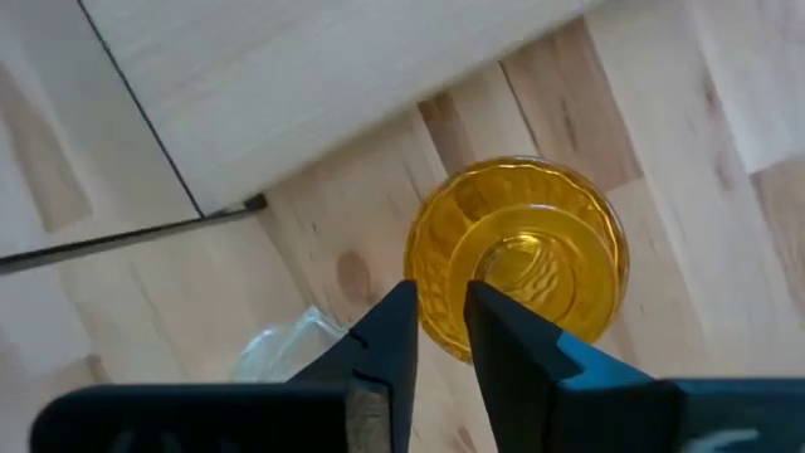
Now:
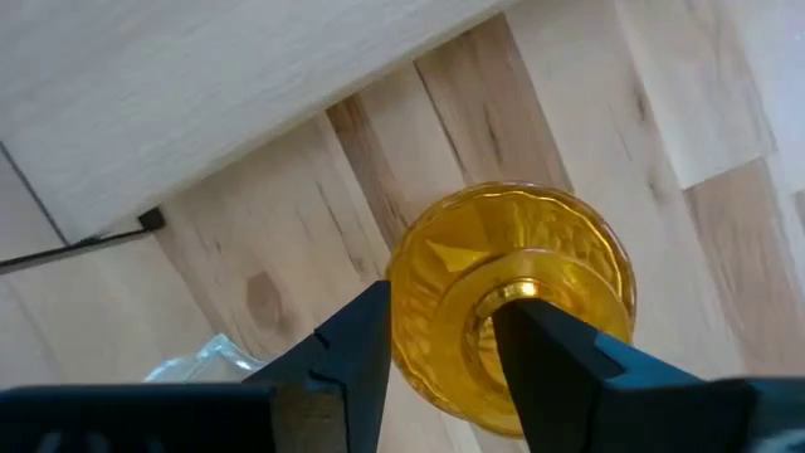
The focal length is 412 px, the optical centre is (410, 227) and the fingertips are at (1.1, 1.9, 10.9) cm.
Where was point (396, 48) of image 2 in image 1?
[483, 52]
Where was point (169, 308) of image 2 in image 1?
[268, 282]
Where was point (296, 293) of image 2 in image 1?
[382, 269]
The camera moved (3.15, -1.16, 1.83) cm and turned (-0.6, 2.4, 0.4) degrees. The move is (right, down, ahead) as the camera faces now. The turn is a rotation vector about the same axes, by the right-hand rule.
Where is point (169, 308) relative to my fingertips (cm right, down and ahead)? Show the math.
Same point in image 1: (268, 282)
Lens distortion: small
Corrected for the turn = (268, 282) rotated by (0.6, -2.4, -0.4) degrees = (249, 279)
Shift in x = 249 - 169 = 80 px
Pixels from centre = 249 - 410 = -161 px
Depth = (focal length * move right - pixels from centre * move ahead) / shift = (412 * 3.15 - (-161) * 1.83) / 80 = (1297.8 - (-294.63)) / 80 = 1592.43 / 80 = 19.9 cm
Right of the camera = (x - centre x) * depth / focal length = (169 - 410) * 19.9 / 412 = -11.6 cm
Down from the camera = (y - centre y) * depth / focal length = (308 - 227) * 19.9 / 412 = 3.9 cm
From the fingertips = (right, down, depth) - fingertips = (-11.6, 3.9, 19.9) - (1.1, 1.9, 10.9) = (-12.7, 2.0, 9.0) cm
Between the fingers? no
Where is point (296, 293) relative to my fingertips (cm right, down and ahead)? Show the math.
Same point in image 1: (382, 269)
Lens distortion: small
Corrected for the turn = (382, 269) rotated by (0.6, -2.4, -0.4) degrees = (365, 265)
Shift in x = 365 - 296 = 69 px
Pixels from centre = 365 - 410 = -45 px
Depth = (focal length * move right - pixels from centre * move ahead) / shift = (412 * 3.15 - (-45) * 1.83) / 69 = (1297.8 - (-82.35)) / 69 = 1380.15 / 69 = 20.0 cm
Right of the camera = (x - centre x) * depth / focal length = (296 - 410) * 20.0 / 412 = -5.5 cm
Down from the camera = (y - centre y) * depth / focal length = (293 - 227) * 20.0 / 412 = 3.2 cm
From the fingertips = (right, down, depth) - fingertips = (-5.5, 3.2, 20.0) - (1.1, 1.9, 10.9) = (-6.6, 1.3, 9.1) cm
Between the fingers? no
